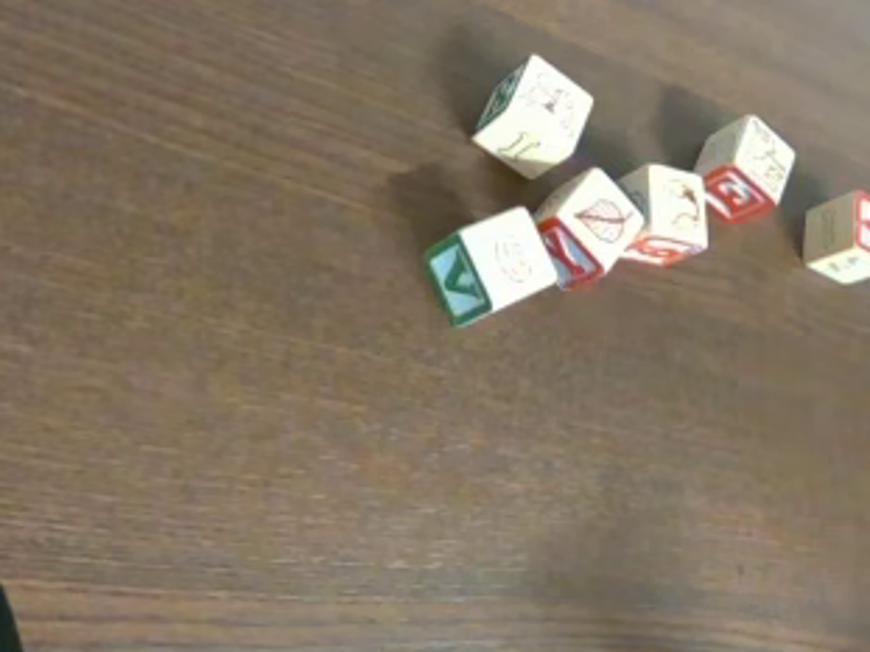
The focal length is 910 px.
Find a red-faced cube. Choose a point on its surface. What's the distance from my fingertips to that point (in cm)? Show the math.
Where the fingertips would meet: at (462, 626), depth ~ 9.5 cm
Red-faced cube: at (745, 158), depth ~ 38.7 cm
Ahead = object depth - fingertip depth = 38.7 - 9.5 = 29.2 cm
Right of the fingertips ~ 11.8 cm
Down from the fingertips ~ -9.6 cm
Total distance = sqrt(ahead**2 + right**2 + down**2) = sqrt(29.2**2 + 11.8**2 + (-9.6)**2) = 32.9 cm
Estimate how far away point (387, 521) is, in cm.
30.4
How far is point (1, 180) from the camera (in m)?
0.27
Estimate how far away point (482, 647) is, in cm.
30.9
